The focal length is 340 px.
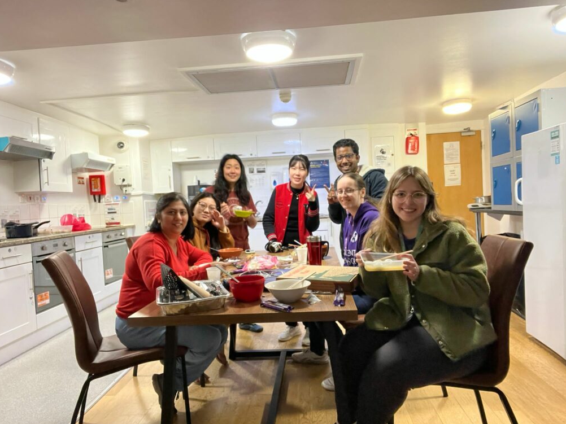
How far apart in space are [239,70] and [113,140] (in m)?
3.10

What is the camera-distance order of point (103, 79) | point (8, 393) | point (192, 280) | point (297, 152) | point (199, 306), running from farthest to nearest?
point (297, 152) → point (103, 79) → point (8, 393) → point (192, 280) → point (199, 306)

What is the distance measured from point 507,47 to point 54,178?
4508 millimetres

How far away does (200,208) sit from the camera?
213 cm

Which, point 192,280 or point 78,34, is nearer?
point 192,280

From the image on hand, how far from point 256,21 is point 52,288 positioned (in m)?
3.00

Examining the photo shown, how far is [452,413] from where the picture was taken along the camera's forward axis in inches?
66.4

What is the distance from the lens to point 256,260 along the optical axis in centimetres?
169

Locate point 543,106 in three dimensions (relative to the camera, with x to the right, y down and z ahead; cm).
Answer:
(201, -81, 261)

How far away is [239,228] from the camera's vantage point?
2568 mm

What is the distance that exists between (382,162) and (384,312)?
12.7ft

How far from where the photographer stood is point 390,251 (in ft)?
4.64

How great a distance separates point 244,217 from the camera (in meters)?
2.35

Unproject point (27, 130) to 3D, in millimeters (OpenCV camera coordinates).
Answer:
(-2612, -838, 3480)

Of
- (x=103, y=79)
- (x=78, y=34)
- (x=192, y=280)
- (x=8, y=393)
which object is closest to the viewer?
(x=192, y=280)

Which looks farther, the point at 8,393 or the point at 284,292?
the point at 8,393

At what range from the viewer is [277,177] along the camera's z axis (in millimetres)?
5479

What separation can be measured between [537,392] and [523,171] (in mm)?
1468

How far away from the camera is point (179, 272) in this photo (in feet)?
5.13

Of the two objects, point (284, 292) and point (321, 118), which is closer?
point (284, 292)

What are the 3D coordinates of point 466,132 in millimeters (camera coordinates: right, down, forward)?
(2765, -1189, 5102)

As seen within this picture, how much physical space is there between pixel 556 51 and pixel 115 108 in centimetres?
407

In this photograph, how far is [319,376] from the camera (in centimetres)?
206
